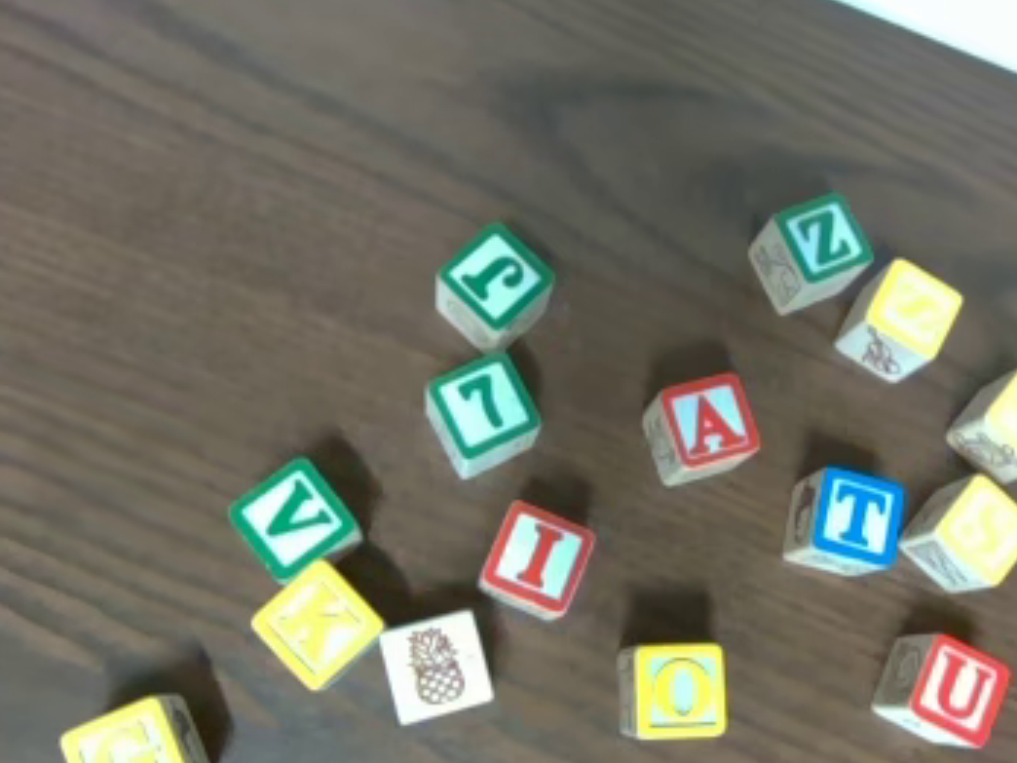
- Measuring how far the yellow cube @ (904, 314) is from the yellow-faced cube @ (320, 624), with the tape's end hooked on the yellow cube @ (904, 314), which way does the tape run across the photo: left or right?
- left
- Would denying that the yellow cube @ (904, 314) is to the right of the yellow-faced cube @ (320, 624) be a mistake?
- yes
